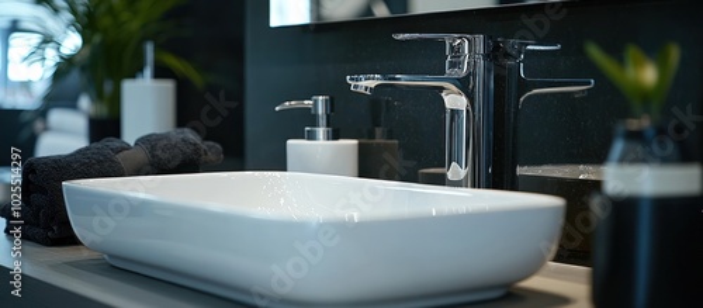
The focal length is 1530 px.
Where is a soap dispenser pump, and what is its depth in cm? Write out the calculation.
Position in the image: (321, 142)
Edge pixels: (295, 100), (339, 175)
Size in the image = √((339 − 295)² + (175 − 100)²) = 87 px
Physical size ≈ 10.3 cm
Depth = focal length × physical size ÷ size in the image = 1530 × 10.3 ÷ 87 = 181.1 cm
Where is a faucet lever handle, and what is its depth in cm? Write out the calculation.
Position in the image: (456, 48)
Edge pixels: (392, 35), (488, 52)
Size in the image = √((488 − 392)² + (52 − 35)²) = 97 px
Physical size ≈ 10.5 cm
Depth = focal length × physical size ÷ size in the image = 1530 × 10.5 ÷ 97 = 165.6 cm
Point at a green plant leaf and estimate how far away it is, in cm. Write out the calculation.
Position in the image: (615, 73)
Edge pixels: (587, 41), (640, 111)
Size in the image = √((640 − 587)² + (111 − 41)²) = 88 px
Physical size ≈ 7.0 cm
Depth = focal length × physical size ÷ size in the image = 1530 × 7.0 ÷ 88 = 121.7 cm
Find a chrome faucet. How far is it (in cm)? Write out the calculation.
Position in the image: (478, 101)
Edge pixels: (425, 34), (515, 186)
Size in the image = √((515 − 425)² + (186 − 34)²) = 177 px
Physical size ≈ 19.1 cm
Depth = focal length × physical size ÷ size in the image = 1530 × 19.1 ÷ 177 = 165.1 cm
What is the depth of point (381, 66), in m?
1.903
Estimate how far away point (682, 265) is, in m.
1.276
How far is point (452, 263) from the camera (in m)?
1.334
